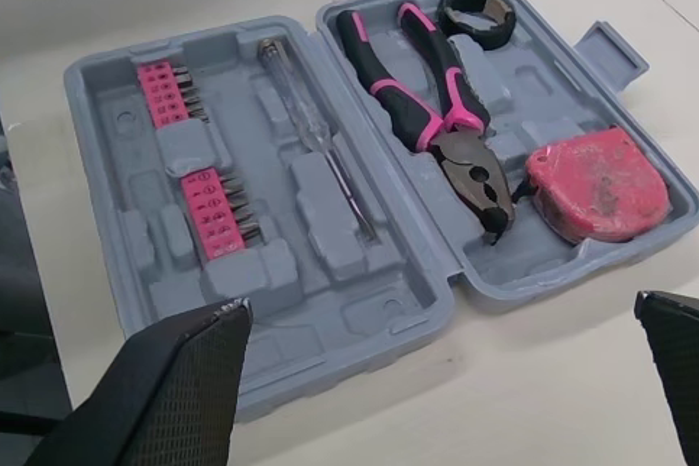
Input: Teleop here, how wide is the pink tape measure so I can set the jaws?
A) 0.100m
B) 0.059m
Output: B) 0.059m
Input: Find the distance between the pink tape measure and the pink-and-black pliers.
A) 0.053m
B) 0.082m
Output: B) 0.082m
Input: The pink-and-black pliers or the small black tape roll: which one is nearer the camera?
A) the pink-and-black pliers
B) the small black tape roll
Output: A) the pink-and-black pliers
